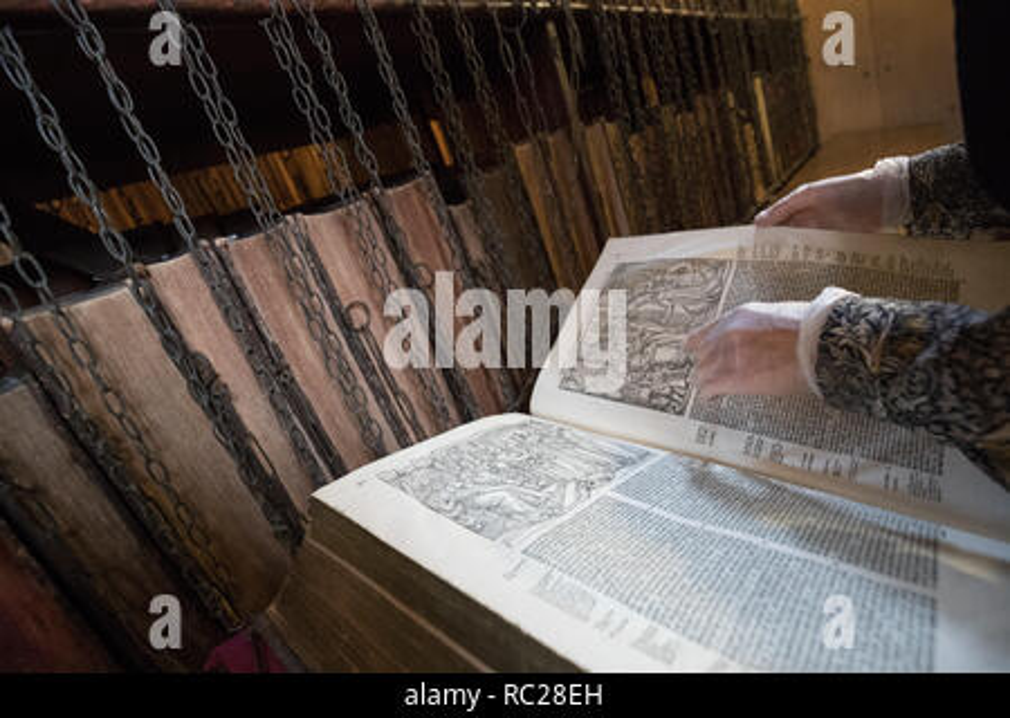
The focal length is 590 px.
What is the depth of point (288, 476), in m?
0.53
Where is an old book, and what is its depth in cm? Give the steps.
Location: (169, 443)
Endpoints: (75, 299), (268, 600)
Span in the image = √((268 - 75)² + (600 - 299)²) = 358 px
Actual span ≈ 29.0 cm
Depth = focal length · actual span / span in the image = 590 · 29.0 / 358 = 47.8 cm
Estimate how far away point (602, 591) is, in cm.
37.1
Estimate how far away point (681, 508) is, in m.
0.44
